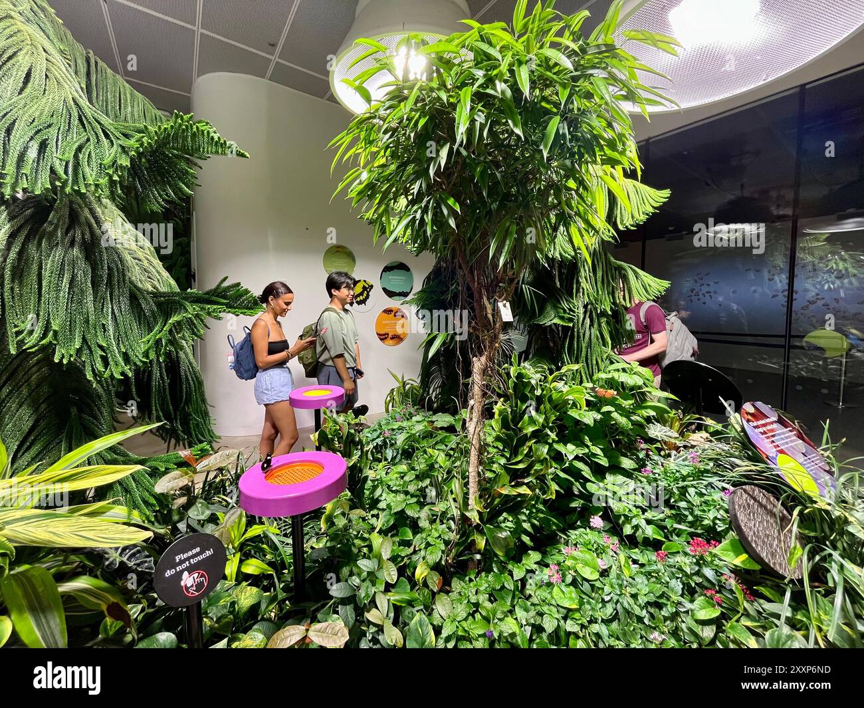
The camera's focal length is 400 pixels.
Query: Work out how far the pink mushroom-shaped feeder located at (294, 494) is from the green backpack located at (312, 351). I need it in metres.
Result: Approximately 2.49 m
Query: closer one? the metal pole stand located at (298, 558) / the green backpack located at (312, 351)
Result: The metal pole stand
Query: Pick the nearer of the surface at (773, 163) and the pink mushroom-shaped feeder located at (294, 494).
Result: The pink mushroom-shaped feeder located at (294, 494)
